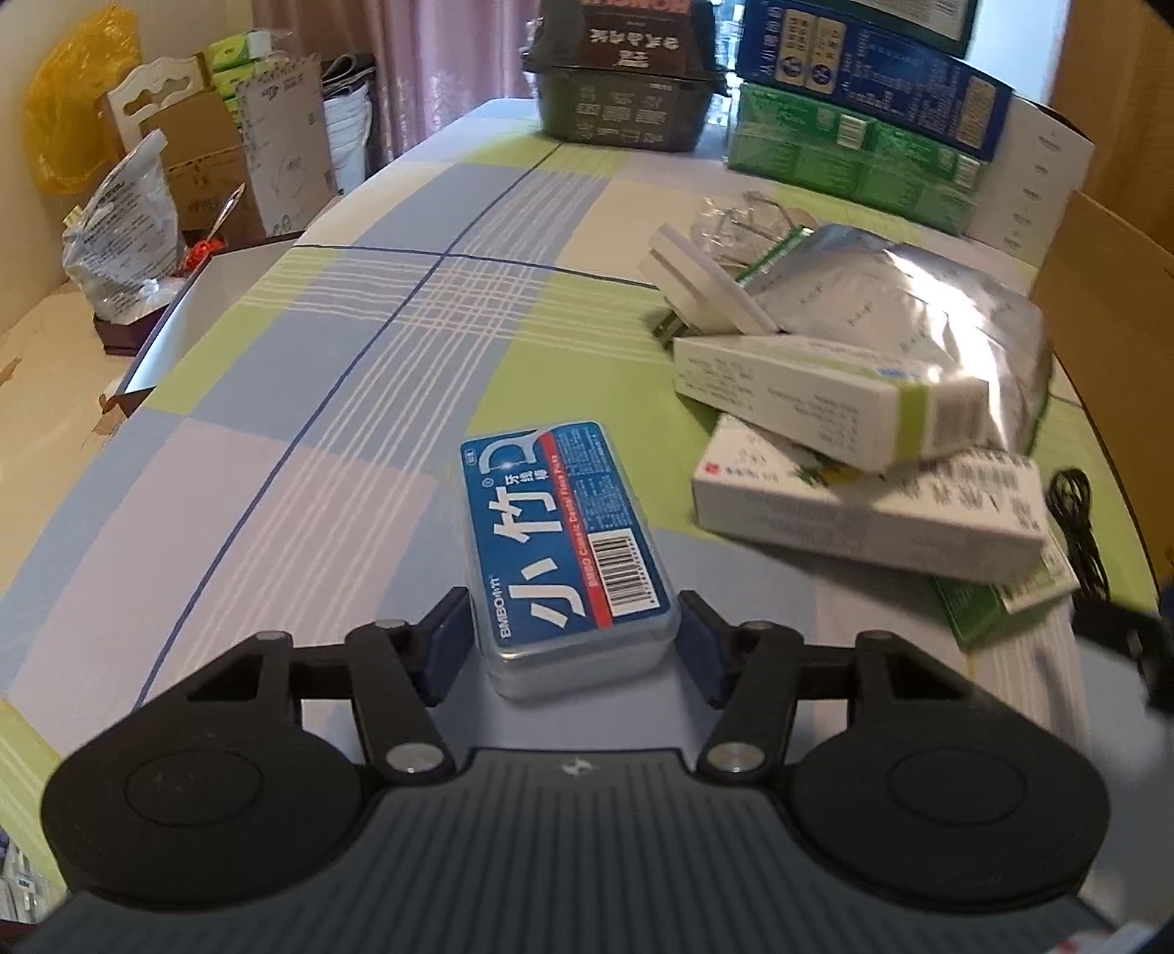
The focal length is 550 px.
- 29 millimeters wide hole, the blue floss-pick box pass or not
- No.
